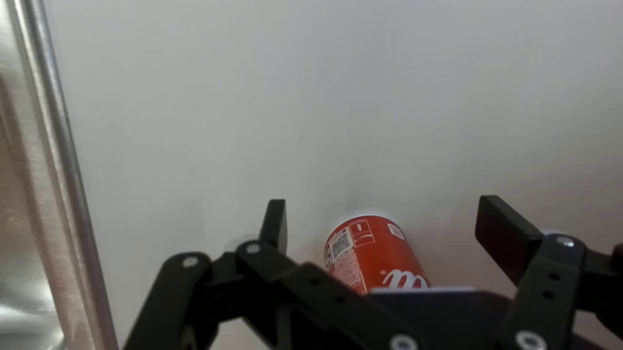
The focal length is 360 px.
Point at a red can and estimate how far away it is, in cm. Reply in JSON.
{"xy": [371, 260], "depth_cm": 19.1}
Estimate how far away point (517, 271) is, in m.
0.130
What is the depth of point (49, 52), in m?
0.177
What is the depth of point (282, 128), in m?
0.203
